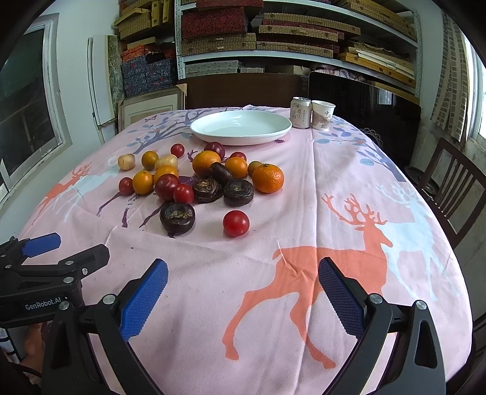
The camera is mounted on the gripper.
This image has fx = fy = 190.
**Suppose a sheet of paper hides the photo's right half. Would most of the paper cup be hidden?**
Yes

**If the paper cup and the red tomato seen at [235, 221] were accidentally swapped, on which side of the paper cup would the red tomato seen at [235, 221] then be, left or right?**
Right

**If a level laser beam moves upward across the image from its bottom, which of the paper cup or the red tomato seen at [235, 221] does it cross first?**
The red tomato

**Which of the red tomato seen at [235, 221] or the paper cup would a ball rolled straight from the camera at constant speed take longer to hit, if aimed at each in turn?**
The paper cup

**To bring the camera into contact with one of the paper cup or the red tomato seen at [235, 221], which needs more travel?**
The paper cup

